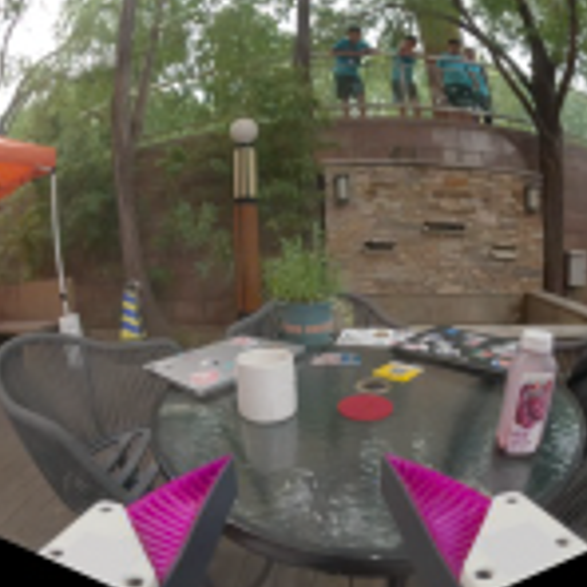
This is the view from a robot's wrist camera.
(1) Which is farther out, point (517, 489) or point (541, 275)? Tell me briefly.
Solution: point (541, 275)
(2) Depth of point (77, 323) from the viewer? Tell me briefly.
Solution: Roughly 2.87 m from the viewpoint.
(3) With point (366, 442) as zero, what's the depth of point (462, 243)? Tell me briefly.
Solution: Around 2.90 m, I think.
